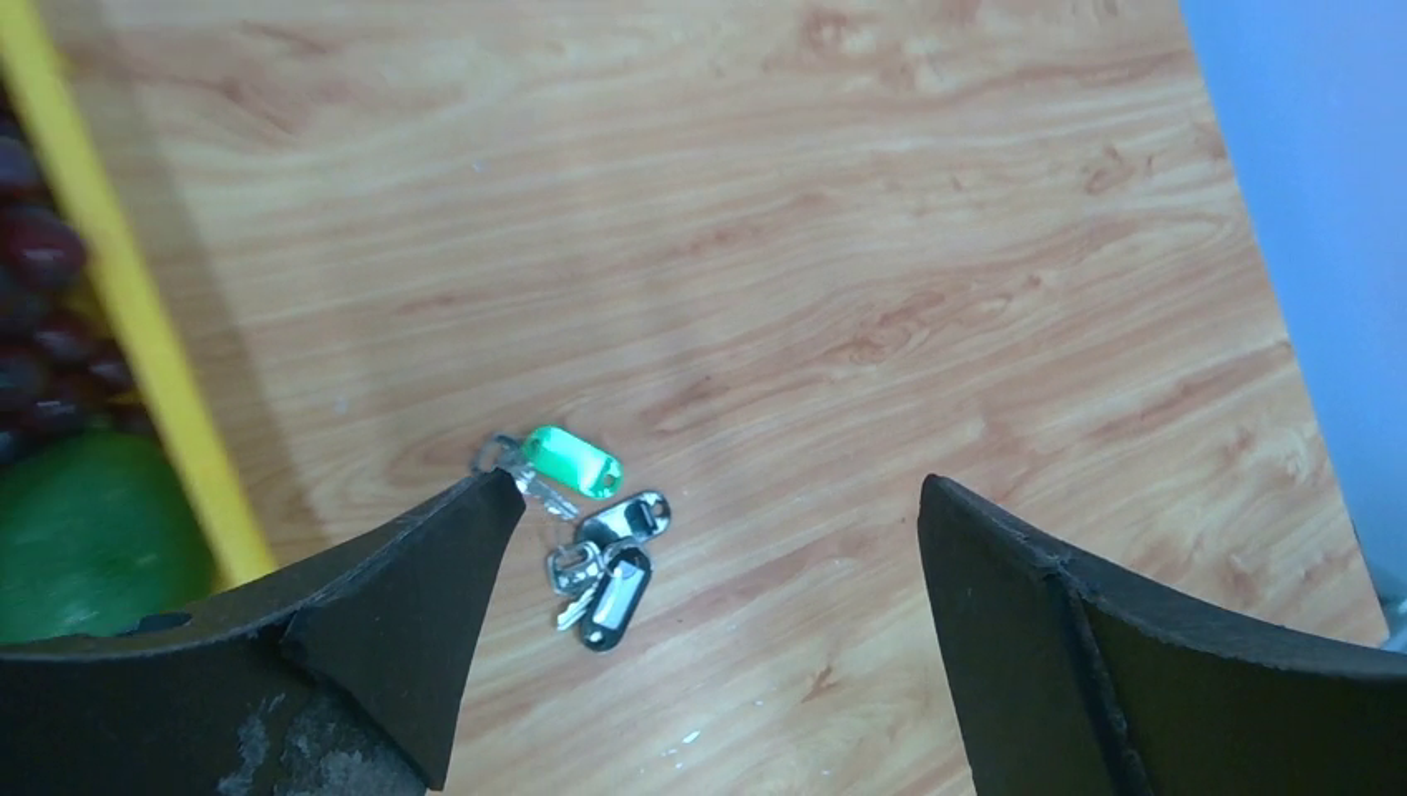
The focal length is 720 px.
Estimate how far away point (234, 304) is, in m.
0.29
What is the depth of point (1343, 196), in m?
0.58
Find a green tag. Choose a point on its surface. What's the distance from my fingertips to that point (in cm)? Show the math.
Where the fingertips would meet: pixel (709, 488), depth: about 14.9 cm
Green tag: pixel (569, 460), depth: about 32.7 cm
Ahead = object depth - fingertip depth = 32.7 - 14.9 = 17.8 cm
Right of the fingertips: about -6.5 cm
Down from the fingertips: about 0.8 cm
Distance = sqrt(ahead^2 + right^2 + down^2) = sqrt(17.8^2 + (-6.5)^2 + 0.8^2) = 19.0 cm
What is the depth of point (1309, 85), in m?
0.58
